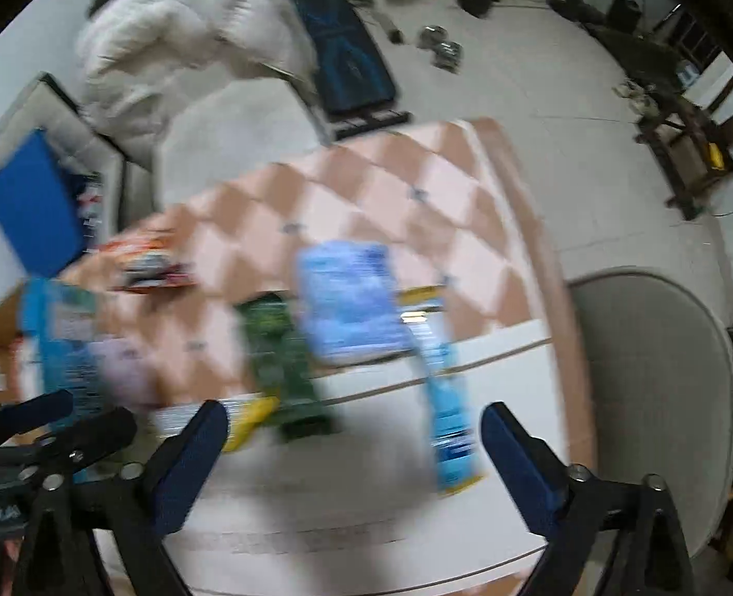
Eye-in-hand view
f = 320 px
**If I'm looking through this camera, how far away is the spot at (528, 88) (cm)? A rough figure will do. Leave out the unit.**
104

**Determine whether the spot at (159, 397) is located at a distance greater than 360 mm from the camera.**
No.

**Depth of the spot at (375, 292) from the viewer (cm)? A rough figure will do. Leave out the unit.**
21

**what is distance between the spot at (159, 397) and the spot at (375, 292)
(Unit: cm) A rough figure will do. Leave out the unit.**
20

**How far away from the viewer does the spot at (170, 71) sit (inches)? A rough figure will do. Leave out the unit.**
20

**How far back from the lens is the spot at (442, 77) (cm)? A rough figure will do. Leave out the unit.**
106

